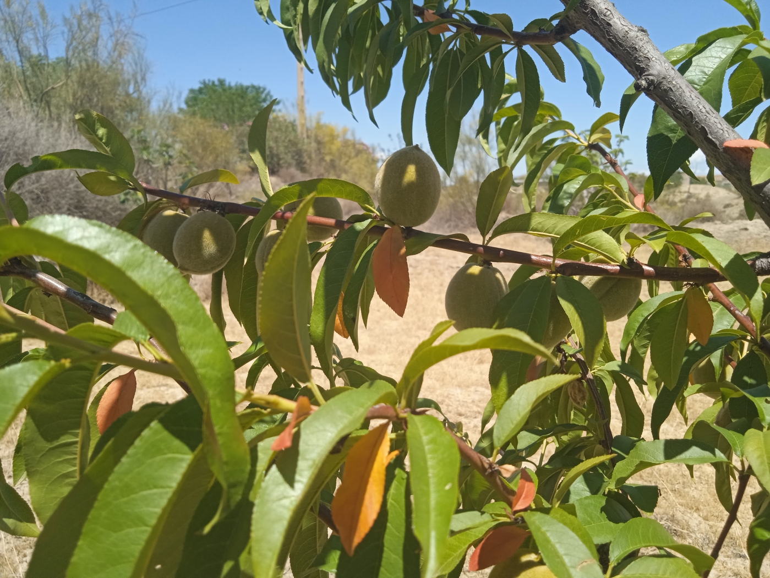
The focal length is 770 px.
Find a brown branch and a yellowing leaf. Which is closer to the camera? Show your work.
Brown branch: pixel (474, 247), depth ≈ 49.3 cm
Yellowing leaf: pixel (361, 487), depth ≈ 32.0 cm
Depths: 32.0 < 49.3
Answer: yellowing leaf
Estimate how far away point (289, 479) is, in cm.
28.3
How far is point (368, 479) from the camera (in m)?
0.32
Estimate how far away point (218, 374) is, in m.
0.28
